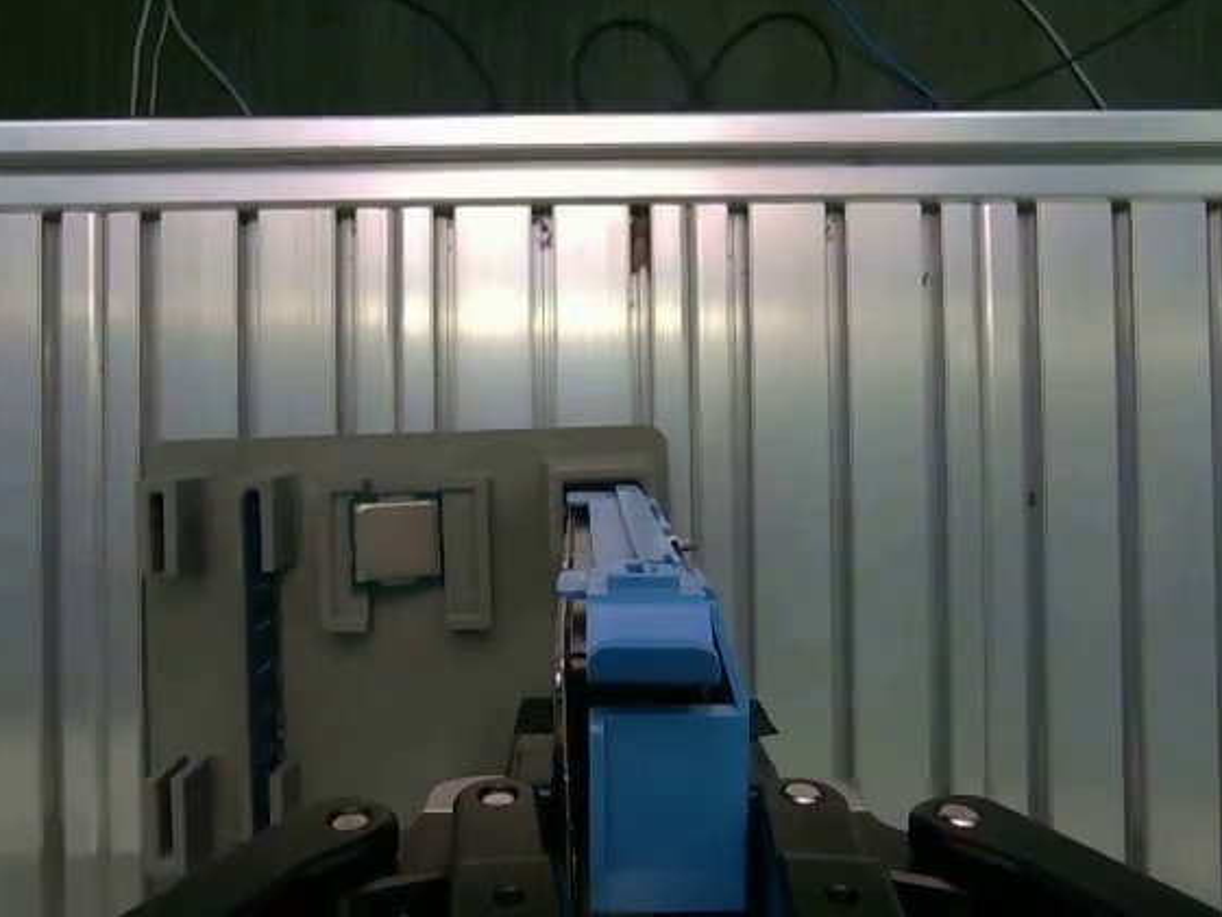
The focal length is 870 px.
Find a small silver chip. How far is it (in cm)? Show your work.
Location: (395, 536)
Opposite edges: (397, 497), (397, 584)
Size in pixels = 584 − 497 = 87 px
Actual size ≈ 3.3 cm
Depth = focal length × actual size / size in pixels = 870 × 3.3 / 87 = 33.0 cm
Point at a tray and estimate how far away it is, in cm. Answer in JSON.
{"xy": [214, 743], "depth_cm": 33.7}
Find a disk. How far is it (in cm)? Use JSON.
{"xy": [650, 700], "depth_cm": 11.7}
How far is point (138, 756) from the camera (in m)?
0.346
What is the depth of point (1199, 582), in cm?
35.3
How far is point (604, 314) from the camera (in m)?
0.353
